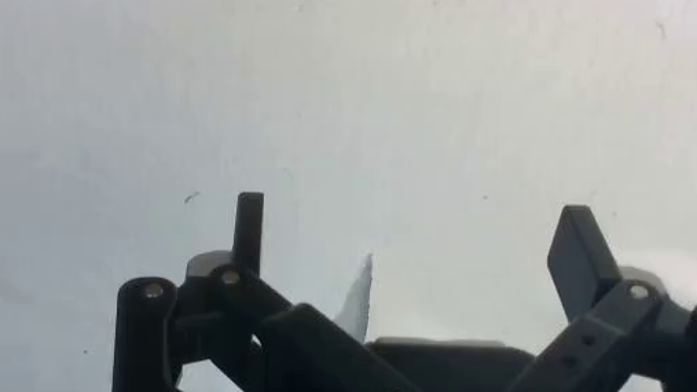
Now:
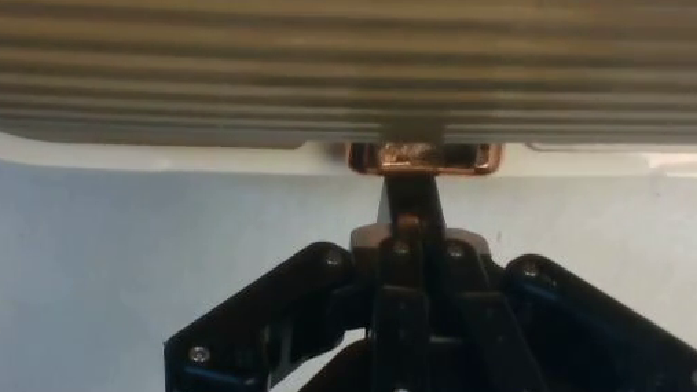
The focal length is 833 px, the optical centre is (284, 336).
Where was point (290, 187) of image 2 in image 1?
out of view
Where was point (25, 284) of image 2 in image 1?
out of view
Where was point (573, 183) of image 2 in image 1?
out of view
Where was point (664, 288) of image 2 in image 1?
out of view
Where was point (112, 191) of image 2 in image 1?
out of view
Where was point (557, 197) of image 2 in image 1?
out of view
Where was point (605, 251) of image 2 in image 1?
out of view
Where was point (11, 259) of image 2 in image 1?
out of view
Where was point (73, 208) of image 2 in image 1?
out of view
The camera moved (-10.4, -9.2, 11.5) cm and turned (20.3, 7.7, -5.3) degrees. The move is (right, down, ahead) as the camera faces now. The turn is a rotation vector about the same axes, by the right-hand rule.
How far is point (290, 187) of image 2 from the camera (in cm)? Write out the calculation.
Same point in image 1: out of view, so can't triangulate
Estimated depth ≈ 40.2 cm
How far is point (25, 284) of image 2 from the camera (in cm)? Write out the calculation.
Same point in image 1: out of view, so can't triangulate
Estimated depth ≈ 42.0 cm
